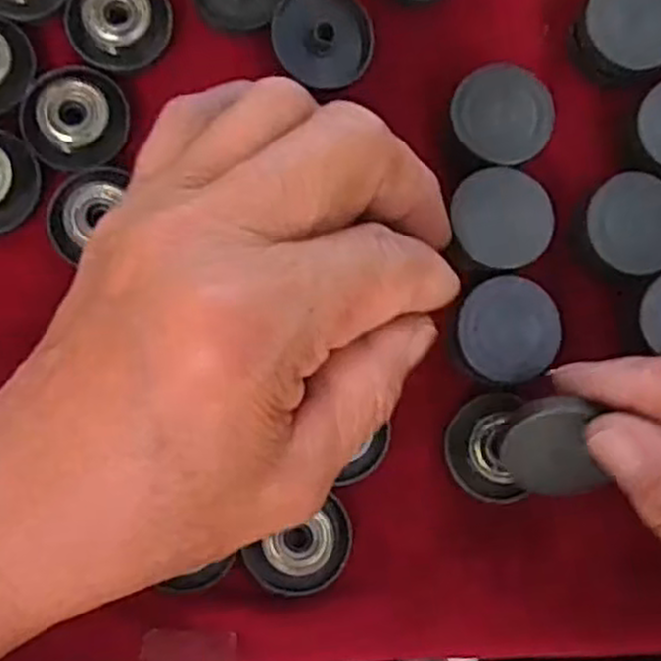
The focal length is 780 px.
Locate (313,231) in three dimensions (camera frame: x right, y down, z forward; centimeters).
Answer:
(-0.4, -2.1, 16.9)

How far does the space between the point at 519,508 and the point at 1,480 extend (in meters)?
0.164

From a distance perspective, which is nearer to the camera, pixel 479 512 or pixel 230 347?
pixel 230 347

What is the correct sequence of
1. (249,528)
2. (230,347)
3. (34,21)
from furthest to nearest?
(34,21) > (249,528) > (230,347)

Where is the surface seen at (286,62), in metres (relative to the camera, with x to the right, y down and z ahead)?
(-0.014, -0.086, 0.254)

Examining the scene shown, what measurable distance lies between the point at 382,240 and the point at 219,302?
0.043 metres

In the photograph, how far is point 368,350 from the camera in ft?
0.622

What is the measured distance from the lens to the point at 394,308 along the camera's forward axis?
16.9cm

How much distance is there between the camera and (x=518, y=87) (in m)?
0.253

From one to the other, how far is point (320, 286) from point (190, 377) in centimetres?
3.1

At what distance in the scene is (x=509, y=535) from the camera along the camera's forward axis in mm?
251

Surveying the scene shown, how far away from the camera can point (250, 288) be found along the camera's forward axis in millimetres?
147

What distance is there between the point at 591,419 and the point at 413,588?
0.269 feet

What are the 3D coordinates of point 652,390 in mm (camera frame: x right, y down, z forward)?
(81, 15, 199)

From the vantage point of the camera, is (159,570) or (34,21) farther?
(34,21)

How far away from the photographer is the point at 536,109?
25.5cm

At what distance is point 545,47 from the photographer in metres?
0.273

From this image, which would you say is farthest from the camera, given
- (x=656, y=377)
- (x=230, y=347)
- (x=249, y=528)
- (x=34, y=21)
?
(x=34, y=21)

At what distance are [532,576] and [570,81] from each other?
16.7 centimetres

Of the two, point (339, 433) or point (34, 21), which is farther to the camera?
point (34, 21)

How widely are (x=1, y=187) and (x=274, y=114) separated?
109mm

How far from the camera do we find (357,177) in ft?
0.561

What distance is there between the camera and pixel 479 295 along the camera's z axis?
0.244m
